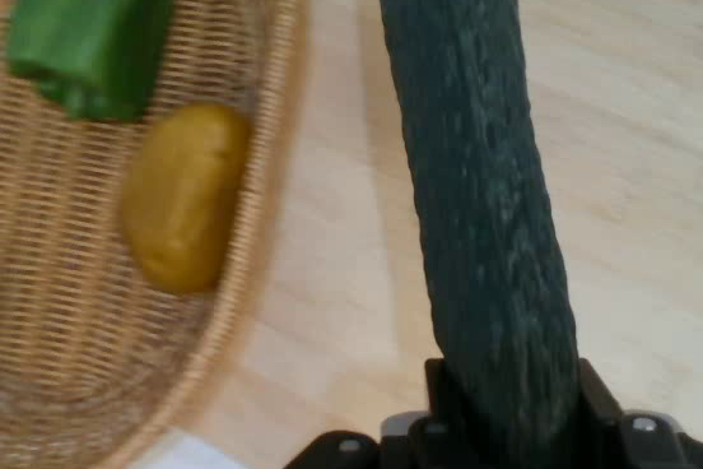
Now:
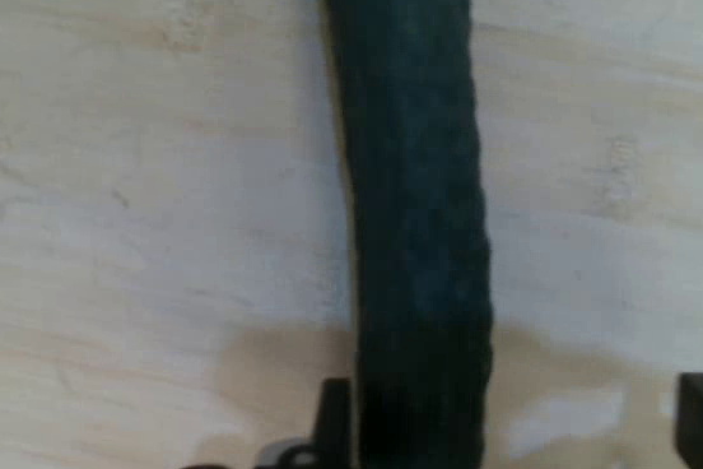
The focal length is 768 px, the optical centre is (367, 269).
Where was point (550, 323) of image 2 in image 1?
out of view
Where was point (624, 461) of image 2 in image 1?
out of view
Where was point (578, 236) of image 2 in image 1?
out of view
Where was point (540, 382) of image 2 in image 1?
out of view
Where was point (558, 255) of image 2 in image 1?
out of view
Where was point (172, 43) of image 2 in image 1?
[619, 212]
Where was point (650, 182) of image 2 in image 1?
out of view
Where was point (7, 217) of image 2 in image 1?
hidden
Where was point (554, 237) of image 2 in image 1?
out of view
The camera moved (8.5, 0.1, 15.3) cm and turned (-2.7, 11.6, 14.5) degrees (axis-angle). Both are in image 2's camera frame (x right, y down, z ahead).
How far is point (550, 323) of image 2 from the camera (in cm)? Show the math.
In image 1: out of view, so can't triangulate
Estimated depth ~ 21.0 cm
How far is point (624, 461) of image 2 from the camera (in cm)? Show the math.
In image 1: out of view, so can't triangulate
Estimated depth ~ 20.7 cm
